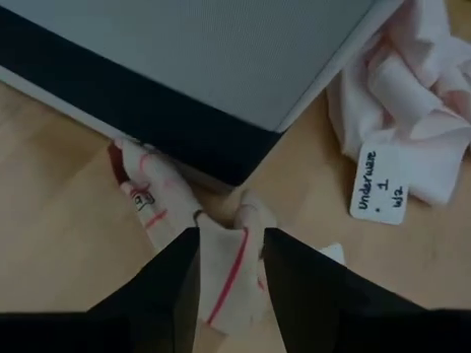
breadth of the paper tag at pixel <378, 204> = 3.5 cm
the paper tag at pixel <378, 204> overall length = 5.2 cm
d(the pink garment at pixel <420, 91>, the paper tag at pixel <378, 204>) = 8.1 cm
